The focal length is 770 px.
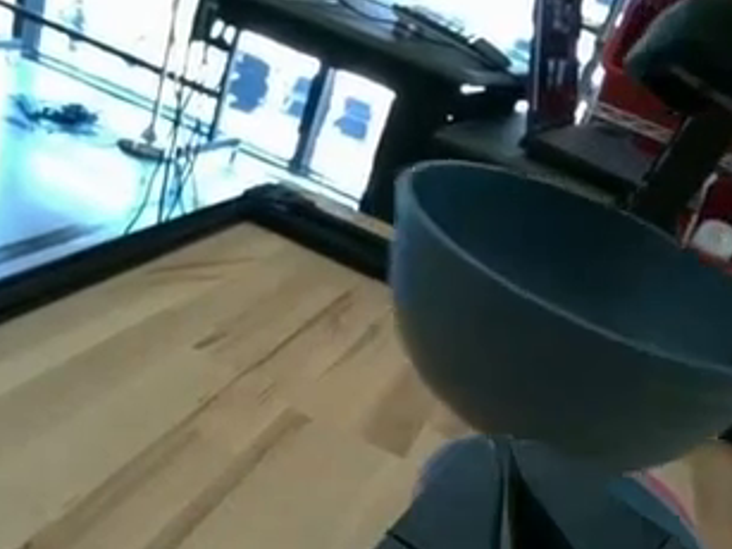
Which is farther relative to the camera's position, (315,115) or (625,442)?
(315,115)

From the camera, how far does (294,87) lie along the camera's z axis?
342.9cm

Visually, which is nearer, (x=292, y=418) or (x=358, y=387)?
(x=292, y=418)

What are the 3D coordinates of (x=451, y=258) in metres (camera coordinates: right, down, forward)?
(0.026, -0.004, 0.232)

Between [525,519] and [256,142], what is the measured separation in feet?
11.675

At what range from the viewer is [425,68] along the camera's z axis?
1.092 meters

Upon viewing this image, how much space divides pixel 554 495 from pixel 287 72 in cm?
346.8

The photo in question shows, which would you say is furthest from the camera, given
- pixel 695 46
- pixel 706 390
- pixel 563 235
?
pixel 563 235

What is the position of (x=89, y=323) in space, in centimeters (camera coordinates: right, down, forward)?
(-19.0, 3.5, 54.6)

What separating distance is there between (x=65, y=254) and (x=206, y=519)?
275 millimetres

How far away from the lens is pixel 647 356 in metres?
0.209

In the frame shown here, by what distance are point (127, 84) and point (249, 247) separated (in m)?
2.936

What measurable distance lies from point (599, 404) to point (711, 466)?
518 millimetres

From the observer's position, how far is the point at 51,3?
3.416 m

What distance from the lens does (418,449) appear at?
0.535 meters

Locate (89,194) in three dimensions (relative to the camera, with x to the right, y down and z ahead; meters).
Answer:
(-0.932, -0.264, 2.717)

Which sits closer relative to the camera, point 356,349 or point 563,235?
point 563,235

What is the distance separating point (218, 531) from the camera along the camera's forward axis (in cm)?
40.3

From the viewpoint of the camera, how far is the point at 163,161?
3.217m

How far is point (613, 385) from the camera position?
0.709 feet

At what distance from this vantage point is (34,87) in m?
3.392

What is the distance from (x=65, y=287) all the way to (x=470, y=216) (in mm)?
368

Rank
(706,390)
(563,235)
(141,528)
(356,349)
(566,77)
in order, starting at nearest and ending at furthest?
(706,390) → (563,235) → (141,528) → (356,349) → (566,77)
